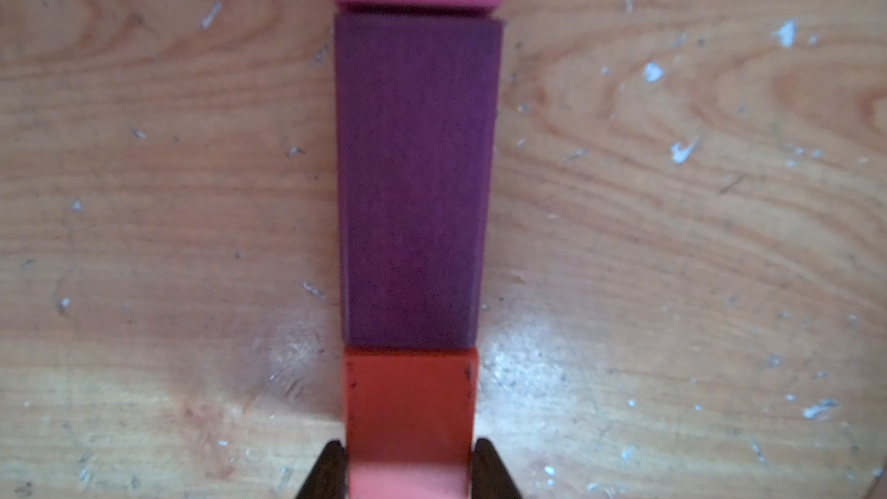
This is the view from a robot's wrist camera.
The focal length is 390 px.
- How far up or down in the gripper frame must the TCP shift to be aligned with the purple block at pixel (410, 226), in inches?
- up by 2.2 in
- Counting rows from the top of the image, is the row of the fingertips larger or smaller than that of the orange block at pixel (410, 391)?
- larger
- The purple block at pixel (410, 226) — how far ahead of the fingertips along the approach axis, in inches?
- 0.2 in
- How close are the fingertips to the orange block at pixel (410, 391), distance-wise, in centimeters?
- 2.3 cm
